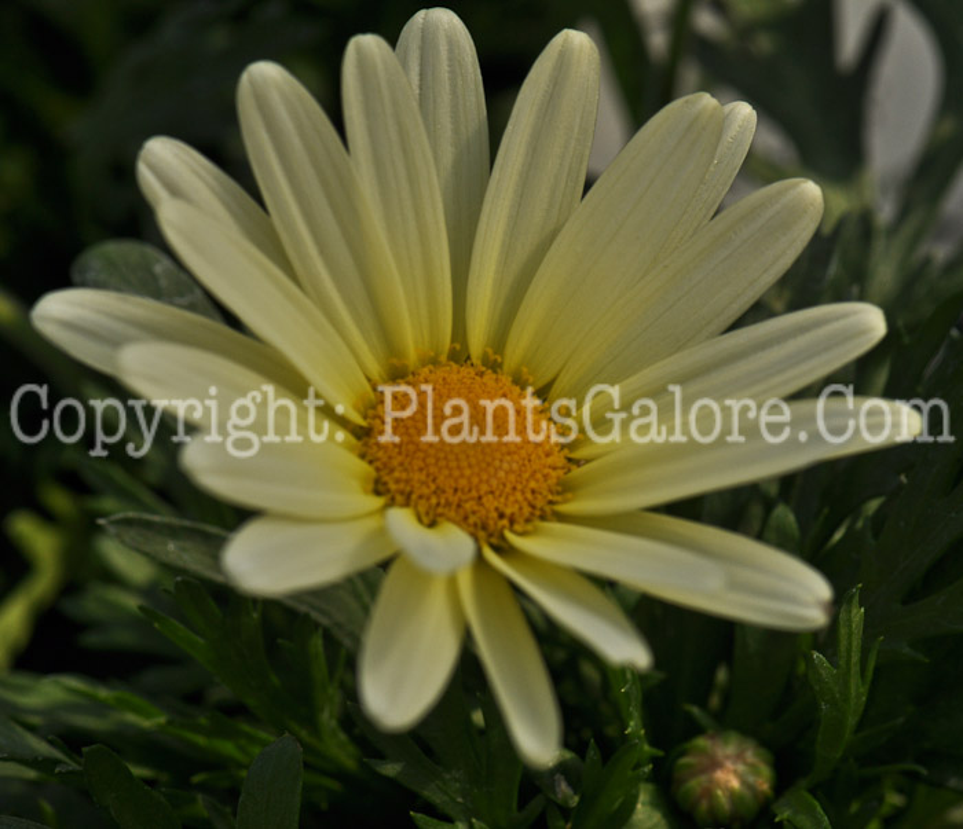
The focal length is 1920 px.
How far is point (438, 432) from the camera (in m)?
0.137
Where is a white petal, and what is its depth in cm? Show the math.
Position in the image: (735, 458)
Edge pixels: (556, 507), (914, 411)
Size in the image = √((914 - 556)² + (507 - 411)²) = 371 px
Real size ≈ 2.4 cm
Distance from the camera = focal length · real size / size in the image = 1920 · 2.4 / 371 = 12.4 cm
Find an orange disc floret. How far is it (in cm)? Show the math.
Position in the image: (464, 450)
Edge pixels: (370, 411), (560, 488)
Size in the image = √((560 - 370)² + (488 - 411)²) = 205 px
Real size ≈ 1.5 cm
Distance from the camera = focal length · real size / size in the image = 1920 · 1.5 / 205 = 14.0 cm
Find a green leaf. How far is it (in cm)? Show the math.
Position in the image: (205, 565)
Edge pixels: (103, 518), (368, 615)
Size in the image = √((368 - 103)² + (615 - 518)²) = 282 px
Real size ≈ 2.1 cm
Distance from the camera = focal length · real size / size in the image = 1920 · 2.1 / 282 = 14.3 cm
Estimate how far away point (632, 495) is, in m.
0.128
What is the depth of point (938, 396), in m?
0.150
